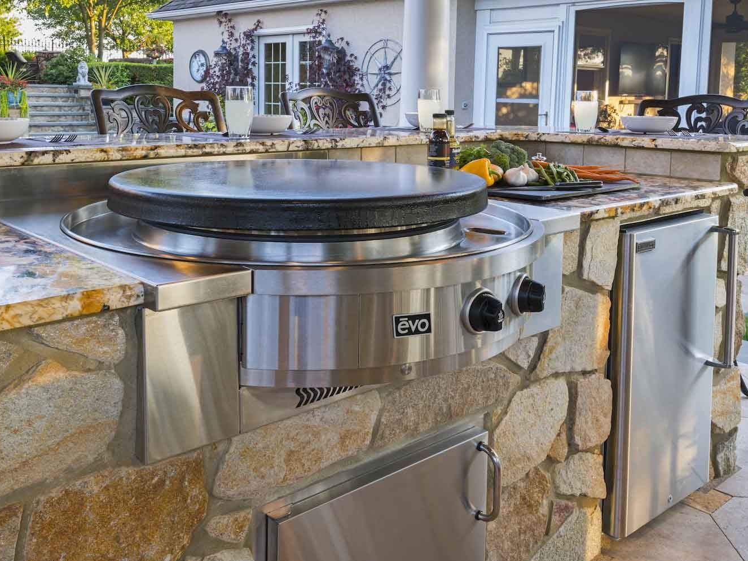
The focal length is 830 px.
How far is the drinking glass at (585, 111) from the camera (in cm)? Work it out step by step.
Edges: (585, 90), (585, 131)
Real size ≈ 14.6 cm
Size in pixels = 131 - 90 = 41 px
Depth = focal length · real size / size in pixels = 830 · 14.6 / 41 = 295.6 cm
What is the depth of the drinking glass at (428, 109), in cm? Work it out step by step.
Edges: (427, 89), (428, 131)
Real size ≈ 14.0 cm
Size in pixels = √((428 - 427)² + (131 - 89)²) = 42 px
Depth = focal length · real size / size in pixels = 830 · 14.0 / 42 = 276.7 cm
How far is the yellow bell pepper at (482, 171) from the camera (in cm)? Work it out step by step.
Edges: (469, 161), (500, 179)
Real size ≈ 9.6 cm
Size in pixels = √((500 - 469)² + (179 - 161)²) = 36 px
Depth = focal length · real size / size in pixels = 830 · 9.6 / 36 = 221.3 cm
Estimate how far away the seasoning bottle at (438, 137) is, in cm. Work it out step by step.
Edges: (439, 113), (439, 167)
Real size ≈ 14.3 cm
Size in pixels = 167 - 113 = 54 px
Depth = focal length · real size / size in pixels = 830 · 14.3 / 54 = 219.8 cm
